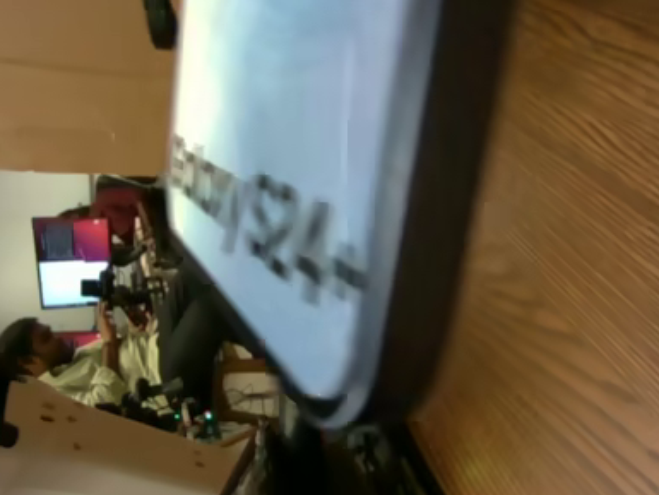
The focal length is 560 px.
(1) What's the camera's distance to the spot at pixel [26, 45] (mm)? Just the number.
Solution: 643
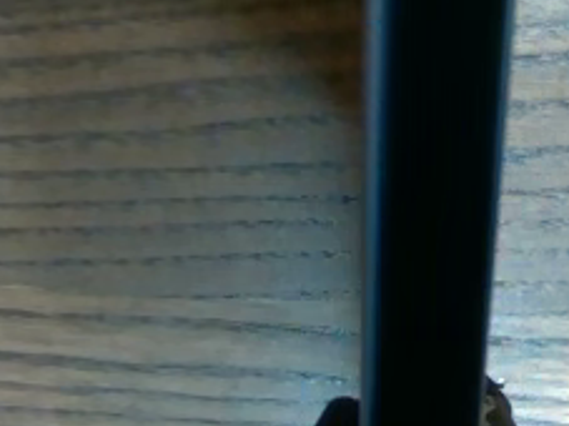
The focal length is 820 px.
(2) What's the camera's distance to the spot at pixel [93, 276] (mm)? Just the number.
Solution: 140
